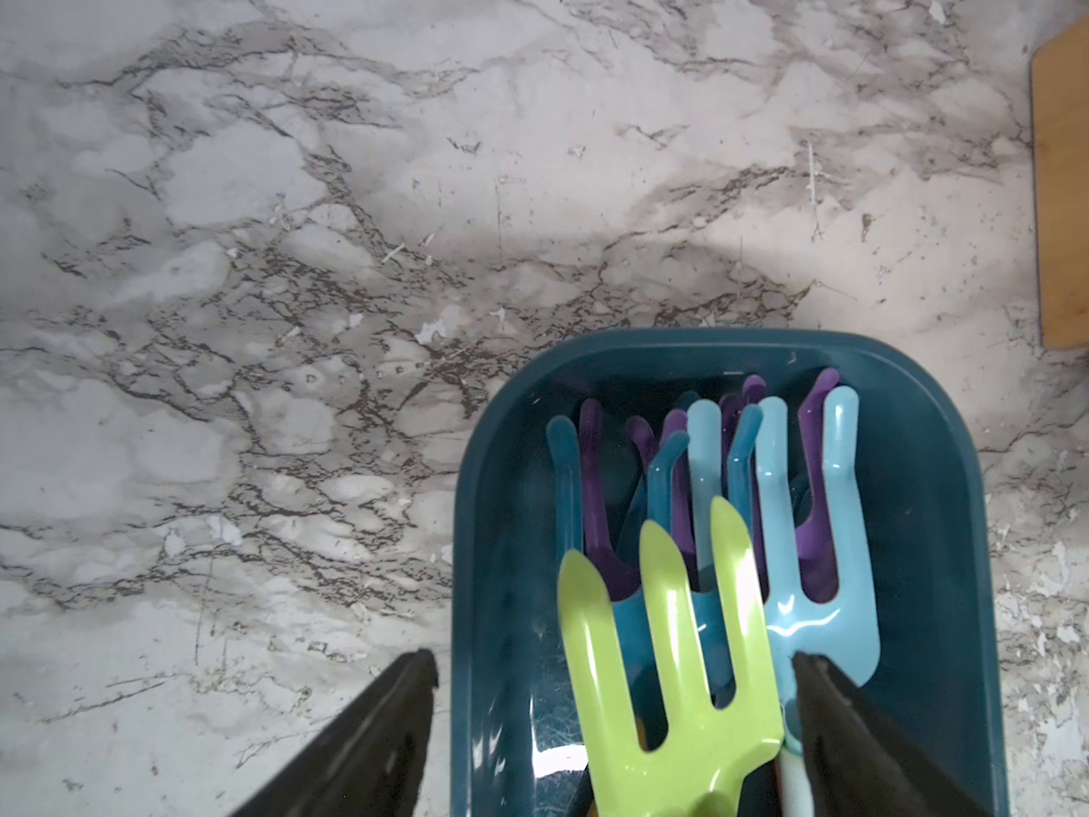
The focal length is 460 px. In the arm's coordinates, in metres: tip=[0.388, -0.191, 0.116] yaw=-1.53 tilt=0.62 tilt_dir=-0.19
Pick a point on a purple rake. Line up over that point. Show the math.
Purple rake: pixel (818, 540)
Where the gripper would land: (589, 622)
Gap right in the picture ≈ 0.089 m
Gap up in the picture ≈ 0.016 m
Picture right, in the arm's axes = (cos(yaw), sin(yaw)) = (cos(-1.53), sin(-1.53)) = (0.041, -0.999)
Picture up, in the arm's axes = (-sin(yaw), cos(yaw)) = (0.999, 0.041)
Move = gap right * picture right + gap up * picture up = 0.089 * (0.041, -0.999) + 0.016 * (0.999, 0.041) = (0.020, -0.088) m
Target = tip + move = (0.388, -0.191) + (0.020, -0.088) = (0.408, -0.279) m
Length of the move = sqrt(0.020^2 + (-0.088)^2) = 0.090 m
Lined up before moving (within 0.02 m)? 0.090 >= 0.02, so no
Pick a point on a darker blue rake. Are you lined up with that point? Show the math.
Darker blue rake: pixel (565, 481)
Where the gripper would land: (589, 622)
Gap right in the picture ≈ -0.006 m
Gap up in the picture ≈ 0.037 m
Picture right, in the arm's axes = (cos(yaw), sin(yaw)) = (cos(-1.53), sin(-1.53)) = (0.041, -0.999)
Picture up, in the arm's axes = (-sin(yaw), cos(yaw)) = (0.999, 0.041)
Move = gap right * picture right + gap up * picture up = -0.006 * (0.041, -0.999) + 0.037 * (0.999, 0.041) = (0.037, 0.008) m
Target = tip + move = (0.388, -0.191) + (0.037, 0.008) = (0.425, -0.183) m
Length of the move = sqrt(0.037^2 + 0.008^2) = 0.038 m
Lined up (within 0.02 m)? 0.038 >= 0.02, so no
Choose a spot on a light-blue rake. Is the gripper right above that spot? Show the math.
Light-blue rake: pixel (833, 641)
Where the gripper would land: (589, 622)
Gap right in the picture ≈ 0.088 m
Gap up in the picture ≈ -0.016 m
Picture right, in the arm's axes = (cos(yaw), sin(yaw)) = (cos(-1.53), sin(-1.53)) = (0.041, -0.999)
Picture up, in the arm's axes = (-sin(yaw), cos(yaw)) = (0.999, 0.041)
Move = gap right * picture right + gap up * picture up = 0.088 * (0.041, -0.999) + (-0.016) * (0.999, 0.041) = (-0.012, -0.089) m
Target = tip + move = (0.388, -0.191) + (-0.012, -0.089) = (0.376, -0.280) m
Length of the move = sqrt((-0.012)^2 + (-0.089)^2) = 0.090 m
Lined up (within 0.02 m)? 0.090 >= 0.02, so no
